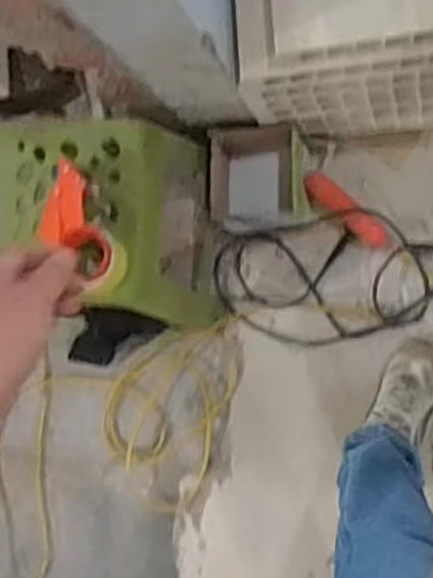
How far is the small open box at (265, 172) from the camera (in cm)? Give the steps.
Edges: (256, 125), (256, 229)
Real size: about 17.0 cm
Apparent size = 229 - 125 = 104 px
Focal length: about 800 px
Depth = focal length * real size / apparent size = 800 * 17.0 / 104 = 130.8 cm
